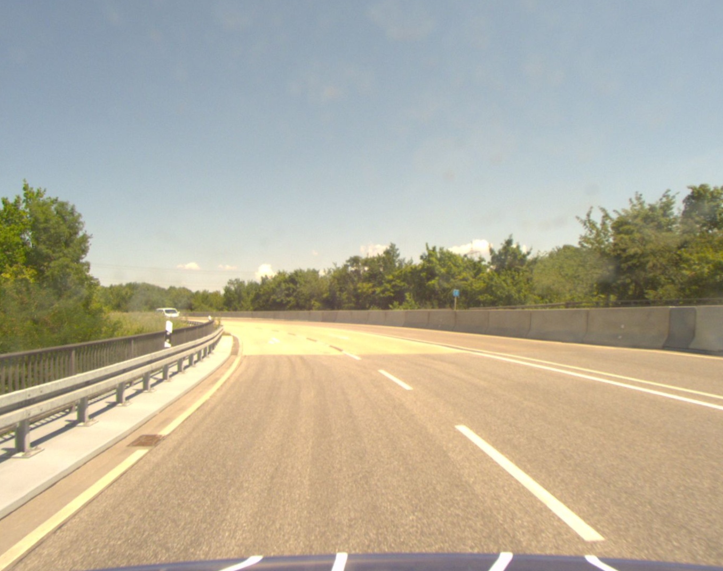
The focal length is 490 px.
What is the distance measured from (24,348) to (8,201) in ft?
56.1

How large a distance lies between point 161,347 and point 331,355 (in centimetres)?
793

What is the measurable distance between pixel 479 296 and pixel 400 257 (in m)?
16.1

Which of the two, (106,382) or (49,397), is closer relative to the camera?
(49,397)

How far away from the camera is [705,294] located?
65.2 feet

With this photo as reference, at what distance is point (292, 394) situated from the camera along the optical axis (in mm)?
9448

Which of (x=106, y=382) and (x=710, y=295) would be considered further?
(x=710, y=295)

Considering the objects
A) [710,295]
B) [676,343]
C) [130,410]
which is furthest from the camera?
[710,295]

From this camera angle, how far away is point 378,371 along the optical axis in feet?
41.9

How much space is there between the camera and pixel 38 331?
2010 cm

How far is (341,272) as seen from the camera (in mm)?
67666

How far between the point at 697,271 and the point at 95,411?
2120cm

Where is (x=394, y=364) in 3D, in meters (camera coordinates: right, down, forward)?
(0.91, 2.32, 14.08)

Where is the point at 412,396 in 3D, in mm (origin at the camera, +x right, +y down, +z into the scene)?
(913, 2080, 8997)

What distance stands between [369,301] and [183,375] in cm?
4686

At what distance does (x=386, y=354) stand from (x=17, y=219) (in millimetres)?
30693

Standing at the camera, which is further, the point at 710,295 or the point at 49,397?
the point at 710,295

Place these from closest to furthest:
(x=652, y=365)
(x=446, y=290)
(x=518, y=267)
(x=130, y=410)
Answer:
(x=130, y=410), (x=652, y=365), (x=518, y=267), (x=446, y=290)

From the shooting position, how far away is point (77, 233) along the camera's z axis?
27777 millimetres

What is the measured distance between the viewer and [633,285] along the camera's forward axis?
27.0 meters

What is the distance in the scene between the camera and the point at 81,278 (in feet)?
87.0

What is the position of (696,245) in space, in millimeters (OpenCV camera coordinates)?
(14658, -1692, 22178)

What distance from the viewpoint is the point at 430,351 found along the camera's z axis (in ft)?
57.2
